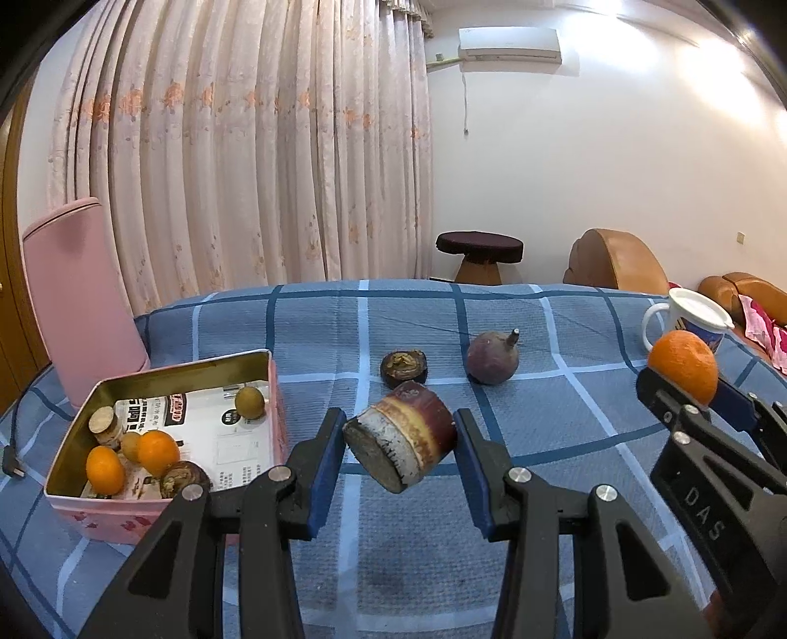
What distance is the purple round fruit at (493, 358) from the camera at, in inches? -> ~10.0 inches
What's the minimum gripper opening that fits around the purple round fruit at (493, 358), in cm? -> ~5.0 centimetres
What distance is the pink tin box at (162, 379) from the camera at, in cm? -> ~21.8 centimetres
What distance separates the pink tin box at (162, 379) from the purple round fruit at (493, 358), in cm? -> ~30.6 centimetres
